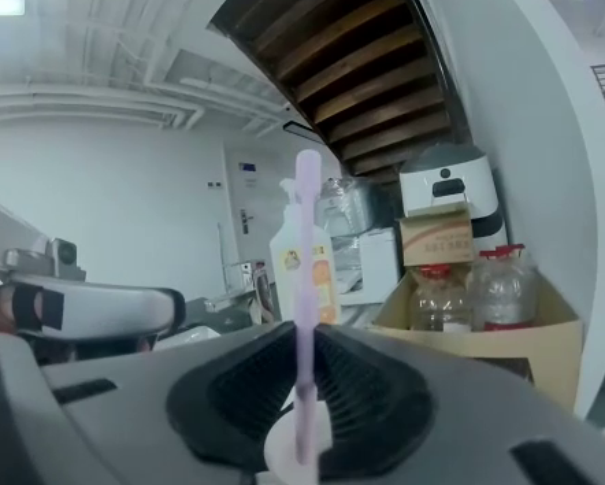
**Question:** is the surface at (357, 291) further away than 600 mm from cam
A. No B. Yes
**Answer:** B. Yes

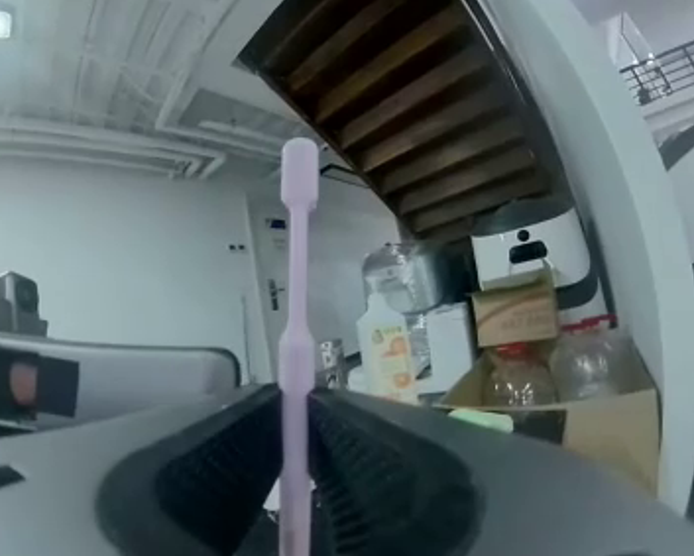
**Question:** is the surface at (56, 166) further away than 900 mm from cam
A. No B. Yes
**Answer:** B. Yes

